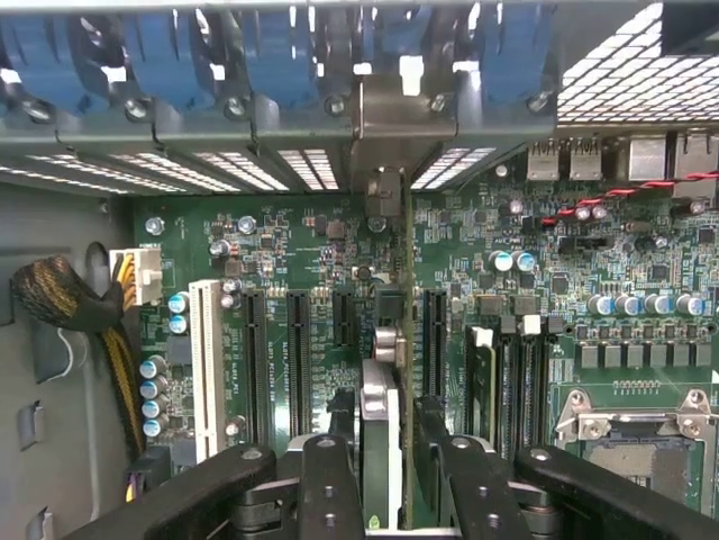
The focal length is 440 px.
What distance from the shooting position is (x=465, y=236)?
7.86 inches

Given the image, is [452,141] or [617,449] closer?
[452,141]

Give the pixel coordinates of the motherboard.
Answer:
(338, 248)

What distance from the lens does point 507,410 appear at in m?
0.205

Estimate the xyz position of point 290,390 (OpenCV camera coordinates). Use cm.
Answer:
(-3.1, 5.3, 20.4)

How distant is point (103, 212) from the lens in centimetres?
18.7

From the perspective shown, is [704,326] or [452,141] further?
[704,326]

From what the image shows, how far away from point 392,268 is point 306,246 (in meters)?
0.040

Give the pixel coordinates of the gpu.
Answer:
[382,383]

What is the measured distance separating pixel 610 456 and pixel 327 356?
0.141 metres

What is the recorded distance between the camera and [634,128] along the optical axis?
0.161m

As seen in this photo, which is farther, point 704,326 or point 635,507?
point 704,326

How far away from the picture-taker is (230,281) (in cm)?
19.5

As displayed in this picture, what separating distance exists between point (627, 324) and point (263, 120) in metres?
0.190

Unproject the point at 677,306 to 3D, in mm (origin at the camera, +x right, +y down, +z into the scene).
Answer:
(146, 14, 200)

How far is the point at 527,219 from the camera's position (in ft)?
0.650

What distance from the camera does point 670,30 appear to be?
0.232 ft

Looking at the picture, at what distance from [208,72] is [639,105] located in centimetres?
13.1

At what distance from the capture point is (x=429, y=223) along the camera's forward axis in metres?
0.199
